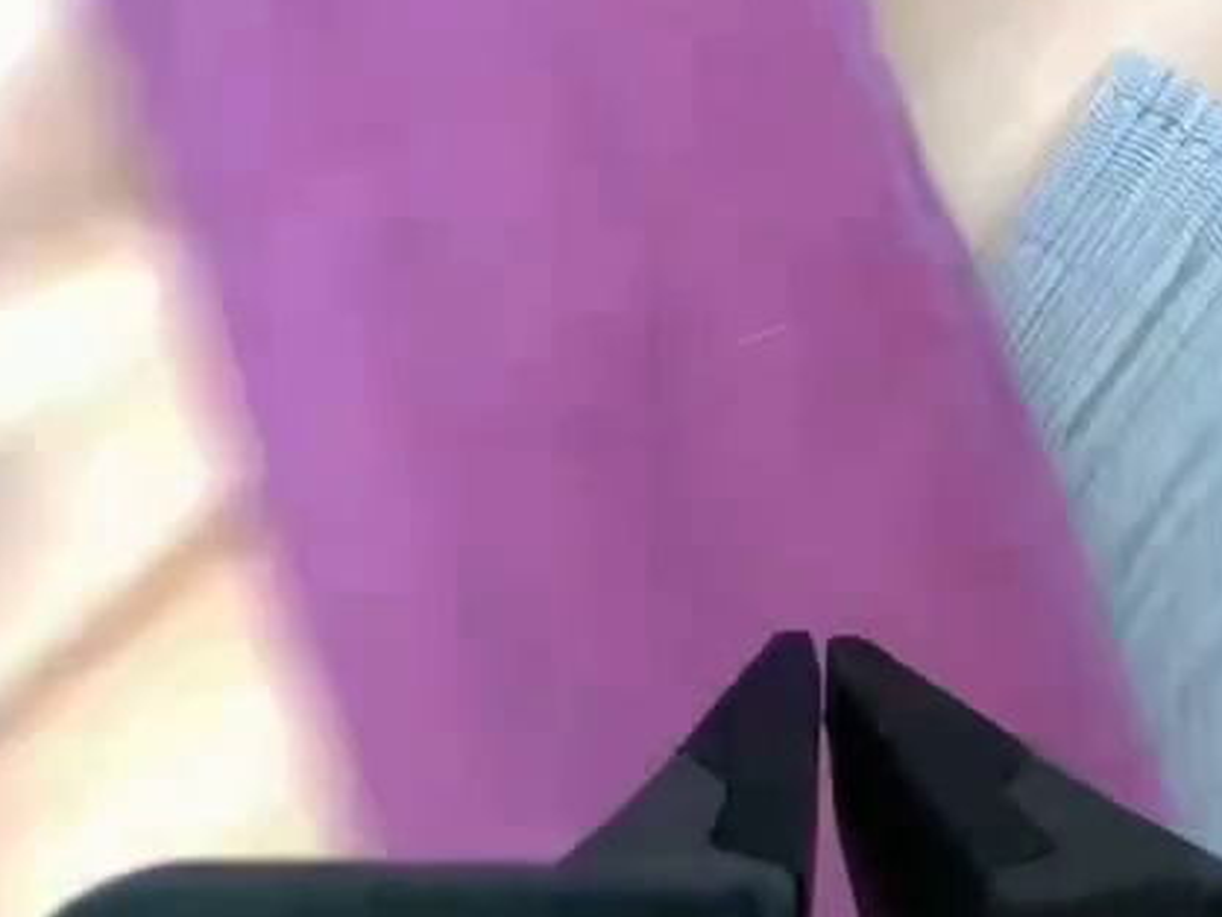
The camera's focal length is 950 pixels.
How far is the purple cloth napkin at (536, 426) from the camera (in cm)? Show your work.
True size ≈ 13.3 cm
Opposite edges: (267, 516), (974, 281)
Size in pixels = √((974 − 267)² + (516 − 281)²) = 745 px
Depth = focal length × true size / size in pixels = 950 × 13.3 / 745 = 17.0 cm
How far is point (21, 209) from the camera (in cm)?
18.3
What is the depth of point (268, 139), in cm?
17.3
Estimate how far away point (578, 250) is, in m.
0.163
